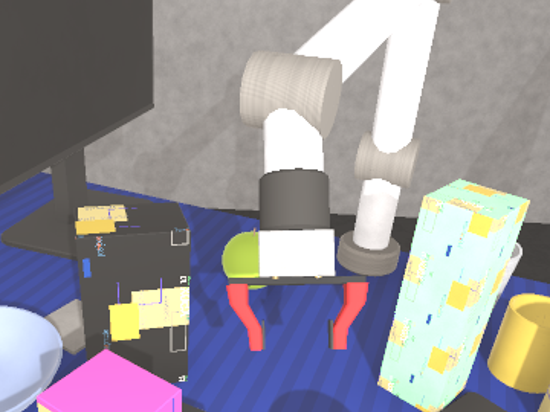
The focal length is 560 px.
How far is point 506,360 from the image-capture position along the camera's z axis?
604mm

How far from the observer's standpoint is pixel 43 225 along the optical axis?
2.693ft

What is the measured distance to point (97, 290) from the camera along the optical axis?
0.478m

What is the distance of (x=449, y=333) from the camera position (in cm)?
51.4

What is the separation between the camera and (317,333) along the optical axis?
0.656 metres

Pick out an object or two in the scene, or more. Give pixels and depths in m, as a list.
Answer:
- monitor [23,45]: 0.652 m
- box [449,292]: 0.505 m

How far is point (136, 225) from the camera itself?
0.485 meters

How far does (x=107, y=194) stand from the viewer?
947 millimetres
